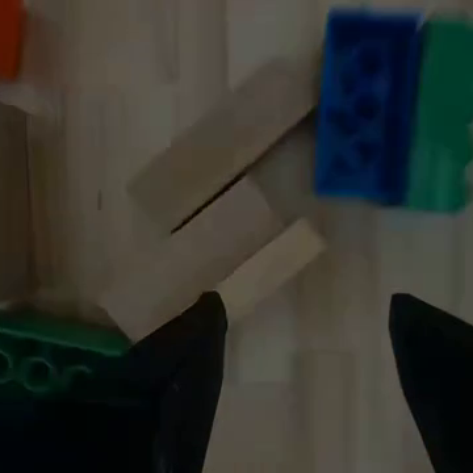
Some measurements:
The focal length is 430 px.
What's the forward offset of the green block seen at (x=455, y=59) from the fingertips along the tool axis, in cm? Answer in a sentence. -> Only counting the approach direction, the green block seen at (x=455, y=59) is forward of the fingertip plane by 5.2 cm.
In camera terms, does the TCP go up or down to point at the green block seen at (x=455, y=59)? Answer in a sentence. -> In the wrist camera frame, the gripper points at the green block seen at (x=455, y=59) by going up.
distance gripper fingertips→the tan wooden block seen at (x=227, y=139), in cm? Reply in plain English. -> Distance from the fingertips to the tan wooden block seen at (x=227, y=139): 7.9 cm.
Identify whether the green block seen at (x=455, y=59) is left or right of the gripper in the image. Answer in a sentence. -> The side of the gripper that the green block seen at (x=455, y=59) is on is the right.
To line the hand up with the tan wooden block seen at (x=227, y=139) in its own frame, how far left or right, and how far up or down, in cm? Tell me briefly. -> It's 2.9 cm to the left and 3.7 cm up.
